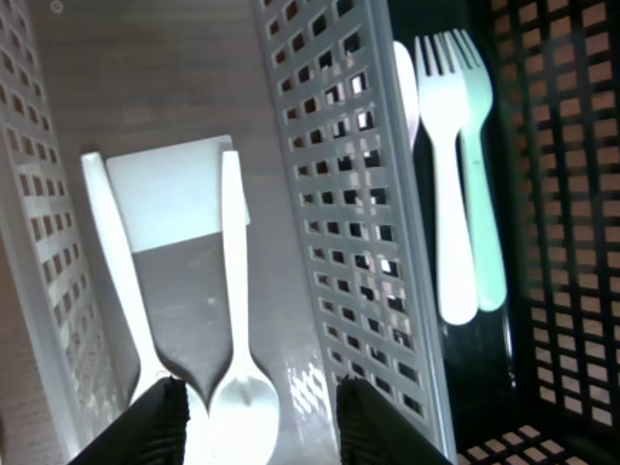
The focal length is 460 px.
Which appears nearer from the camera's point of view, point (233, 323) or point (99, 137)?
point (99, 137)

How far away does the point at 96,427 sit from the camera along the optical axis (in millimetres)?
140

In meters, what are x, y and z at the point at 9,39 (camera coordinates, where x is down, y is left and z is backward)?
(-0.065, 0.101, -0.144)

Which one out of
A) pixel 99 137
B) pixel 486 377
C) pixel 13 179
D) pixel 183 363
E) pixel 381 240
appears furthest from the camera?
pixel 486 377

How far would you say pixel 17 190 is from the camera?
0.118 meters

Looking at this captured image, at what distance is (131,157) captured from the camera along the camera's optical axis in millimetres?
207

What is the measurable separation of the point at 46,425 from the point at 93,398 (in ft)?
0.260

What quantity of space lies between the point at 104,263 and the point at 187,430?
0.305 feet

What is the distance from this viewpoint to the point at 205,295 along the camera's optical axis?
0.736 feet

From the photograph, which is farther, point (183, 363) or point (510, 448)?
point (510, 448)

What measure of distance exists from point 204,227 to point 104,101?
0.073 m

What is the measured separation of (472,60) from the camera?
253 mm

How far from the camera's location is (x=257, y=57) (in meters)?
0.227

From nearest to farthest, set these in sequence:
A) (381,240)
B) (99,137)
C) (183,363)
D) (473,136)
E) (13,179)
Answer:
(13,179) < (381,240) < (99,137) < (183,363) < (473,136)

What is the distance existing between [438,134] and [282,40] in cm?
9.5

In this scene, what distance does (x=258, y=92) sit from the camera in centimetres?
22.8

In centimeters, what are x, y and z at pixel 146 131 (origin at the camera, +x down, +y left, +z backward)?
(-4.7, 7.6, -20.9)

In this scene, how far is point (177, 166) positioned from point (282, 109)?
0.058 metres

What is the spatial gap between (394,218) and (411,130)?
91 mm

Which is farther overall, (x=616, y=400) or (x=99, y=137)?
(x=616, y=400)

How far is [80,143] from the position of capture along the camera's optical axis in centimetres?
19.8

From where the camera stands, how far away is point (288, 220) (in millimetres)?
238

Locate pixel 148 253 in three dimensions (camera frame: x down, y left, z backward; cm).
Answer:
(1.0, 7.6, -21.2)
